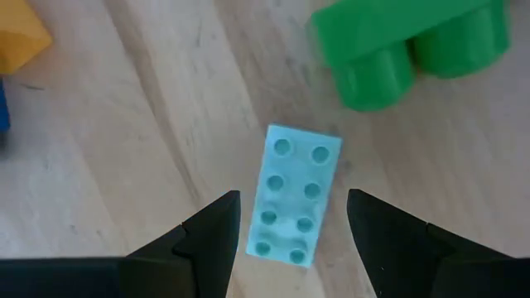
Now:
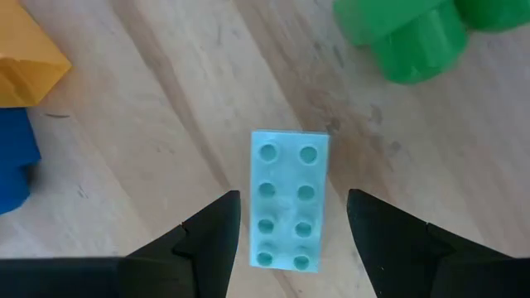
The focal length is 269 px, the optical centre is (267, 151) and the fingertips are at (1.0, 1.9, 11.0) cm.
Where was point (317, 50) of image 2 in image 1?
[287, 66]
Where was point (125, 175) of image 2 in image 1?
[91, 155]
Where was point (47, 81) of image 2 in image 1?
[24, 53]
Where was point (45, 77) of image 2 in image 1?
[21, 48]
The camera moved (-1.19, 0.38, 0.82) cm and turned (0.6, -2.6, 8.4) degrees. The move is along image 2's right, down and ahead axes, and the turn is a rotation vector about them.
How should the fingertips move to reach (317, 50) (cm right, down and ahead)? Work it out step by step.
Same point in image 1: (287, 66)
Lens distortion: small
Corrected for the turn = (287, 66) rotated by (-0.6, 2.6, -8.4) degrees = (287, 66)
Disparity in x = 287 - 317 = -30 px
Pixels from centre = 287 - 267 = 20 px
Depth = (focal length * move right - pixels from centre * move ahead) / disparity = (269 * (-1.19) - 20 * 0.82) / (-30) = (-320.11 - 16.4) / (-30) = -336.51 / (-30) = 11.2 cm
Right of the camera = (x - centre x) * depth / focal length = (317 - 267) * 11.2 / 269 = 2.1 cm
Down from the camera = (y - centre y) * depth / focal length = (50 - 151) * 11.2 / 269 = -4.2 cm
Offset = (right, down, depth) - fingertips = (2.1, -4.2, 11.2) - (1.0, 1.9, 11.0) = (1.1, -6.1, 0.2) cm
Between the fingers? no
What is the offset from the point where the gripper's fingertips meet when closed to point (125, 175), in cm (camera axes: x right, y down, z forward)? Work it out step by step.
Same point in image 1: (91, 155)
Lens distortion: small
Corrected for the turn = (91, 155) rotated by (-0.6, 2.6, -8.4) degrees = (110, 182)
Disparity in x = 110 - 125 = -15 px
Pixels from centre = 110 - 267 = -157 px
Depth = (focal length * move right - pixels from centre * move ahead) / disparity = (269 * (-1.19) - (-157) * 0.82) / (-15) = (-320.11 - (-128.74)) / (-15) = -191.37 / (-15) = 12.8 cm
Right of the camera = (x - centre x) * depth / focal length = (125 - 267) * 12.8 / 269 = -6.8 cm
Down from the camera = (y - centre y) * depth / focal length = (175 - 151) * 12.8 / 269 = 1.1 cm
Offset = (right, down, depth) - fingertips = (-6.8, 1.1, 12.8) - (1.0, 1.9, 11.0) = (-7.8, -0.8, 1.8) cm
Between the fingers? no
